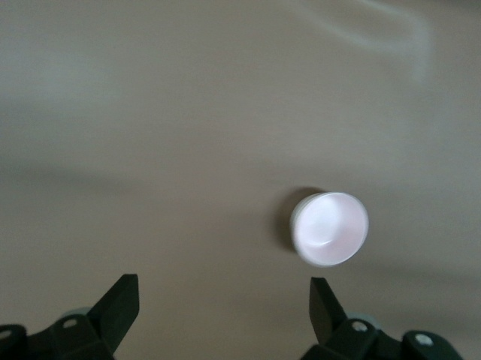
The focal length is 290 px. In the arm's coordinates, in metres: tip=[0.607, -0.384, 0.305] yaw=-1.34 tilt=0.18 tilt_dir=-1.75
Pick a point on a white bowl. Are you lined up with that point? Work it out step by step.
White bowl: pixel (329, 221)
Where the gripper would land: (205, 193)
Error right in the picture ≈ 0.204 m
Error up in the picture ≈ -0.055 m
Picture right, in the arm's axes = (cos(yaw), sin(yaw)) = (cos(-1.34), sin(-1.34)) = (0.229, -0.973)
Picture up, in the arm's axes = (-sin(yaw), cos(yaw)) = (0.973, 0.229)
Move = error right × picture right + error up × picture up = 0.204 × (0.229, -0.973) + (-0.055) × (0.973, 0.229) = (-0.007, -0.211) m
New position = tip + move = (0.607, -0.384) + (-0.007, -0.211) = (0.600, -0.595) m
Length of the move = √((-0.007)² + (-0.211)²) = 0.211 m
Lined up (within 0.02 m)? 0.211 ≥ 0.02, so no
